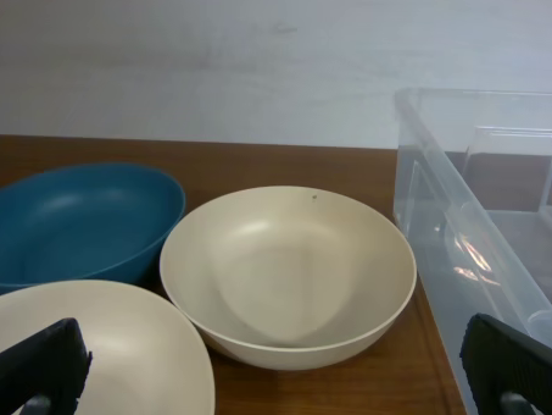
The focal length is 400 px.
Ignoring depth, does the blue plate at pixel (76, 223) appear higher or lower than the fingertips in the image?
higher
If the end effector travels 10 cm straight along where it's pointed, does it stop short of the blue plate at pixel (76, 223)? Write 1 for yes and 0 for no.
1
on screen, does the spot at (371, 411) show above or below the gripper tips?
below
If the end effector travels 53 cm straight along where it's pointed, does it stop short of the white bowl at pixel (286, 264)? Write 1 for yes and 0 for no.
0
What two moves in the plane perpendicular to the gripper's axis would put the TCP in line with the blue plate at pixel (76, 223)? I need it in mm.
220 to the left / 140 down
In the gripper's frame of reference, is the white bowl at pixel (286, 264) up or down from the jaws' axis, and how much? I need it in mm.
147 down
